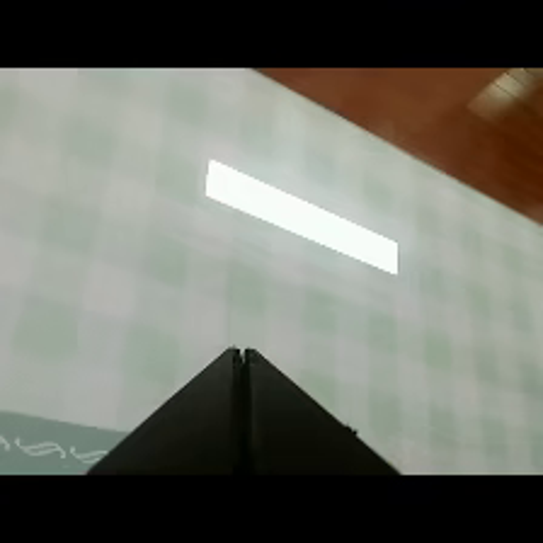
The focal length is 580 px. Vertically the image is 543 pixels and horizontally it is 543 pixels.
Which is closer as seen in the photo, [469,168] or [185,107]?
[185,107]

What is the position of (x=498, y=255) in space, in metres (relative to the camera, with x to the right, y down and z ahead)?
(0.304, -0.031, 0.723)

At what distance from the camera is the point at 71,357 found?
1.311 feet

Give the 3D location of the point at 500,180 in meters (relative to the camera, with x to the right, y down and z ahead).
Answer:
(0.332, -0.135, 0.781)

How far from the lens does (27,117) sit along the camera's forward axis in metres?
0.442

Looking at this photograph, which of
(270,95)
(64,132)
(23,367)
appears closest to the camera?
(23,367)

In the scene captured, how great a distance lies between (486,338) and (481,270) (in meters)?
0.087

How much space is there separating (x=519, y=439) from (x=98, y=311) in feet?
1.553

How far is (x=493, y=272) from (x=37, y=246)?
53.2 cm

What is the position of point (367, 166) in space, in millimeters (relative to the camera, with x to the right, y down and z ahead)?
(126, -127, 642)

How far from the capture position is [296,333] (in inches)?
20.21

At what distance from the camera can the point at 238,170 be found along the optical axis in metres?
0.539

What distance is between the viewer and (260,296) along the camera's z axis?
0.505 metres

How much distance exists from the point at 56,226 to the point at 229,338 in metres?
0.158

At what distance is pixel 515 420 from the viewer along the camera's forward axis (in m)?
0.635

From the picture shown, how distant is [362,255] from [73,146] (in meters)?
0.296

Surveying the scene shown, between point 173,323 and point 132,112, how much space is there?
0.612ft

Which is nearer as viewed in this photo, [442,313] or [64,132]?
[64,132]

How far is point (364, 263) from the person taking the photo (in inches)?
23.25

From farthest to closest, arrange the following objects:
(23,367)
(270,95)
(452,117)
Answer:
(452,117)
(270,95)
(23,367)

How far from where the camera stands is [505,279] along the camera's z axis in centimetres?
71.4

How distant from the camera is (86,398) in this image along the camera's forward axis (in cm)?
39.5

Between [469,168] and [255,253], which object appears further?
[469,168]
